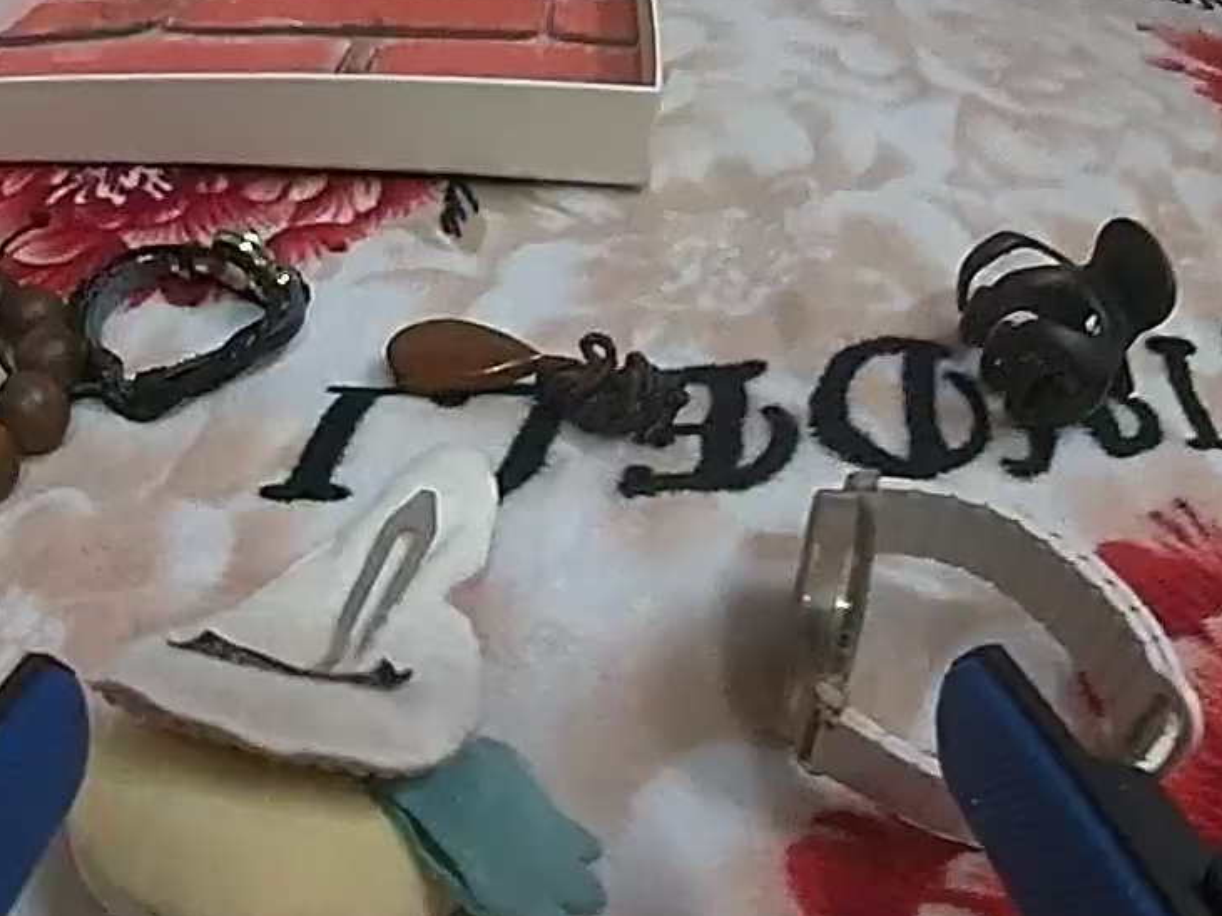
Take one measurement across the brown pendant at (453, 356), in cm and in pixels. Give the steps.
Real size ≈ 3.9 cm
Opposite edges: (386, 356), (544, 356)
Apparent size = 544 - 386 = 158 px
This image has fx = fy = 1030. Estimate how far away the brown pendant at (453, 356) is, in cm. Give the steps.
Depth = focal length × real size / apparent size = 1030 × 3.9 / 158 = 25.4 cm
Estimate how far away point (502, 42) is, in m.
0.44
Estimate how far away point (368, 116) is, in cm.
32.7
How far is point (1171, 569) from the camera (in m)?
0.18
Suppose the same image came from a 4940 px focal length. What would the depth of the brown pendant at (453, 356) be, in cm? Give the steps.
Depth = focal length × real size / apparent size = 4940 × 3.9 / 158 = 121.9 cm
